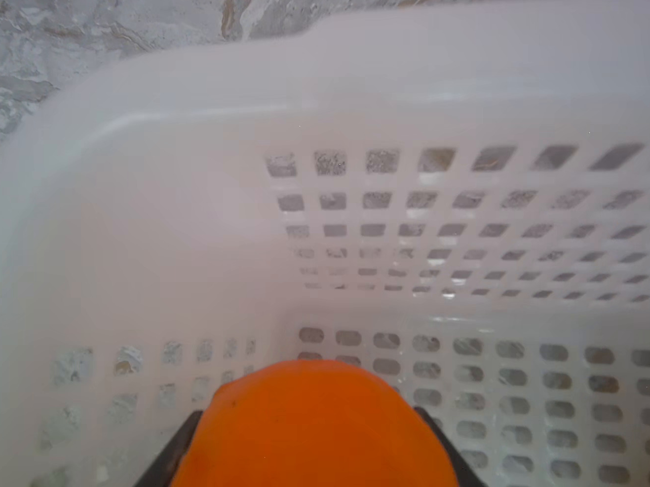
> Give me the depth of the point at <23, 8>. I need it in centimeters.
about 19.9 cm
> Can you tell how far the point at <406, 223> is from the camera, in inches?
about 3.3 in
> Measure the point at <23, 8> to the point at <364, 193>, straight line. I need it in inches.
about 10.7 in
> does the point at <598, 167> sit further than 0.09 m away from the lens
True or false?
false
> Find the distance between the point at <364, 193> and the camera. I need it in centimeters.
about 7.7 cm
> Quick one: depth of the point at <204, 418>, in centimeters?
about 7.5 cm
